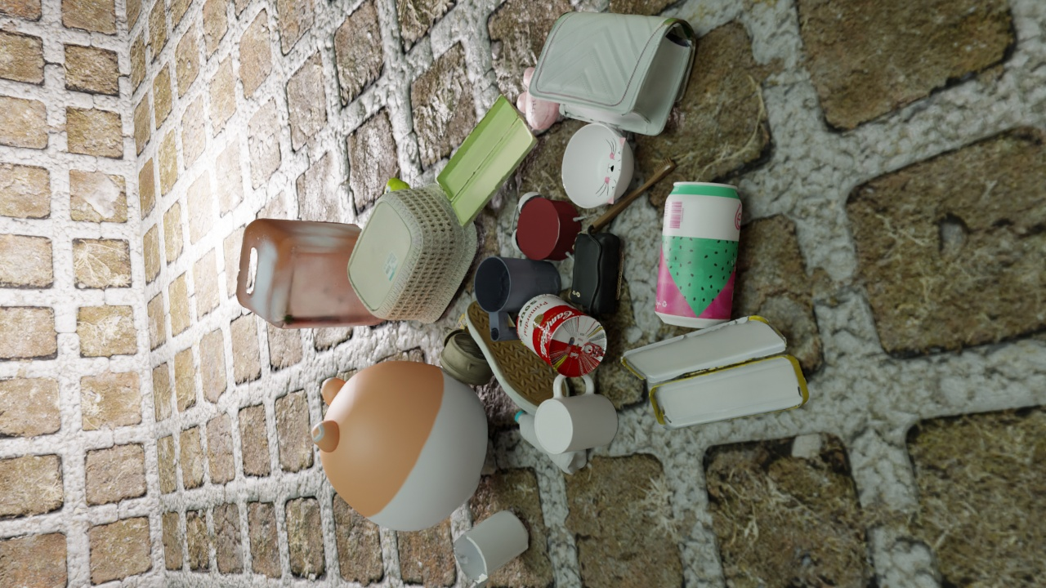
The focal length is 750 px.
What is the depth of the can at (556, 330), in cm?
104.0
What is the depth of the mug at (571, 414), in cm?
103.5
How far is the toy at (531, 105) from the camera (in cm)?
112.5
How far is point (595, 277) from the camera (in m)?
1.015
